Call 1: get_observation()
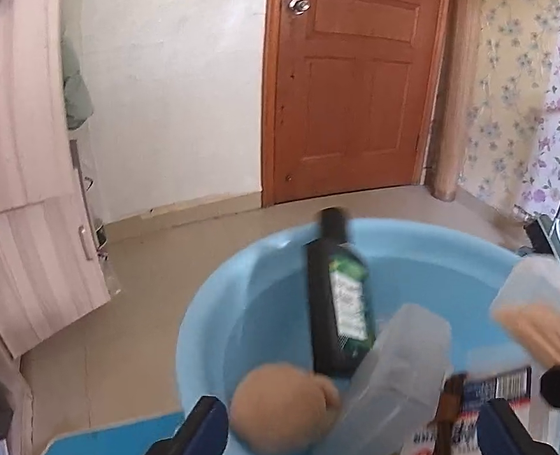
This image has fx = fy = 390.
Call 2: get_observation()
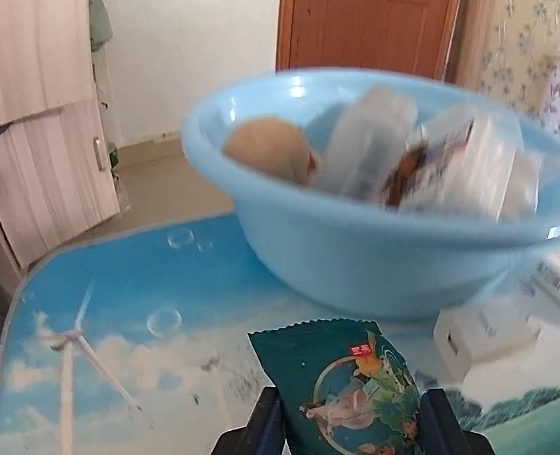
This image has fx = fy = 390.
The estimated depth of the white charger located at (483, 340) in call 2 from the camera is 17 centimetres.
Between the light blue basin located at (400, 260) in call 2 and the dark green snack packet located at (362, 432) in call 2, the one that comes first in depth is the dark green snack packet.
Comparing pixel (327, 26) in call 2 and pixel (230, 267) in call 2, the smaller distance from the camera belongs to pixel (230, 267) in call 2.
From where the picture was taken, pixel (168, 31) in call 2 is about 134 centimetres away.
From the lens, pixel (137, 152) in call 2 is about 160 centimetres away.
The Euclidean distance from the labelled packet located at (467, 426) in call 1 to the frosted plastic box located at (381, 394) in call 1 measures 4 centimetres.
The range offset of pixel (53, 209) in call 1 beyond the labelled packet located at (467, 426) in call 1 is 70 centimetres.
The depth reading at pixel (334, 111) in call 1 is 163 centimetres.
